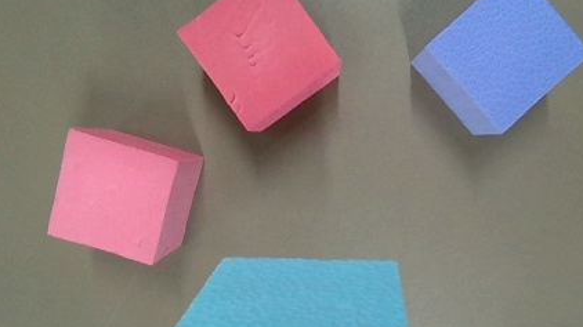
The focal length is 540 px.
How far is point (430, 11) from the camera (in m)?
0.324
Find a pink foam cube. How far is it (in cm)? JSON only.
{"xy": [259, 44], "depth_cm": 27.0}
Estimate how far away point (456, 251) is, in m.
0.346
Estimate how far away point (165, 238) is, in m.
0.297
